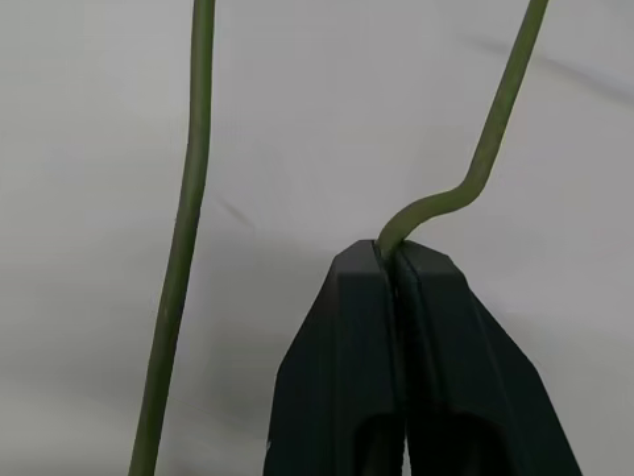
The estimated depth of the point at column 426, row 278 from the camera is 3.0 inches.
Looking through the camera, the point at column 17, row 394 is about 4.3 inches away.
Seen from the camera, of the point at column 374, row 238 and the point at column 502, row 335 the further one is the point at column 374, row 238.
Seen from the camera, the point at column 286, row 245 lies at a depth of 4.8 inches.
Straight-line distance, the point at column 286, row 245 to the point at column 17, row 394: 2.5 inches.
The estimated depth of the point at column 352, row 265 from the camera is 3.2 inches.
